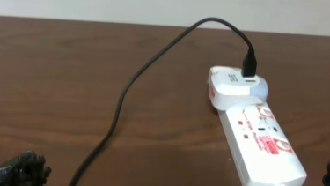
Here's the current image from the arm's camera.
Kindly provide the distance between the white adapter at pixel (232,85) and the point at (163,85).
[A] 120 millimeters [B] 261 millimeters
A
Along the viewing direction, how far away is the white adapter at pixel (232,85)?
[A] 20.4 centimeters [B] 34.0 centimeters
B
